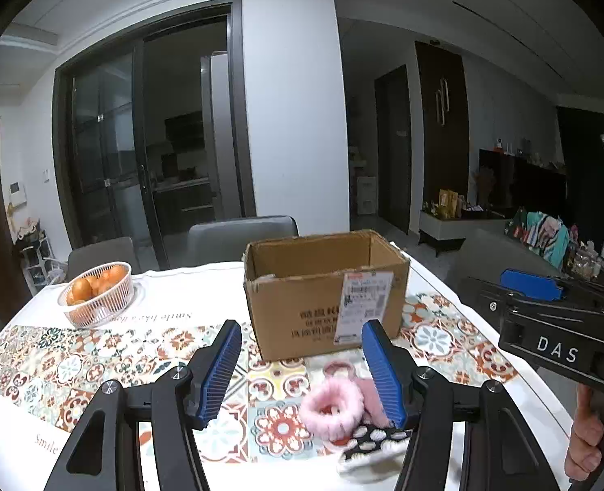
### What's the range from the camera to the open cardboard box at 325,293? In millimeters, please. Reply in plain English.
The z-distance from the camera to the open cardboard box at 325,293 is 324 mm.

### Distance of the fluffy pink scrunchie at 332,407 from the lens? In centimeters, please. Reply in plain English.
From where the picture was taken, the fluffy pink scrunchie at 332,407 is about 26.0 cm away.

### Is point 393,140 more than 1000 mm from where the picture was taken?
Yes.

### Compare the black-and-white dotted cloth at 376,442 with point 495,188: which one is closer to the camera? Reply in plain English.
Depth-wise, of the black-and-white dotted cloth at 376,442 and point 495,188, the nearer is the black-and-white dotted cloth at 376,442.

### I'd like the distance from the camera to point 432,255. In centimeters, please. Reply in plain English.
Looking through the camera, point 432,255 is about 227.3 cm away.

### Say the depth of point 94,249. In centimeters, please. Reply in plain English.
In this image, the depth of point 94,249 is roughly 69.0 cm.

